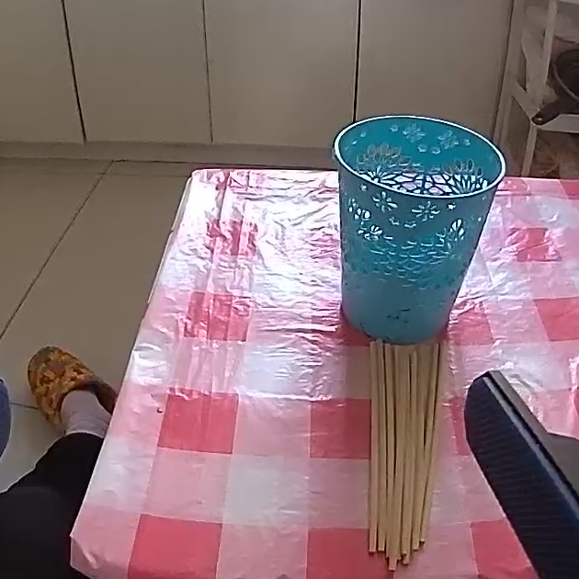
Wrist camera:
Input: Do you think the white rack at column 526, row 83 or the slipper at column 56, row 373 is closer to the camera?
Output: the slipper
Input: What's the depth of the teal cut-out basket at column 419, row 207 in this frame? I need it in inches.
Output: 14.8 inches
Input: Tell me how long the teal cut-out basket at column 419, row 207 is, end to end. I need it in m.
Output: 0.193 metres
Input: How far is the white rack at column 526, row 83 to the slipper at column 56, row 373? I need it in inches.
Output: 46.9 inches
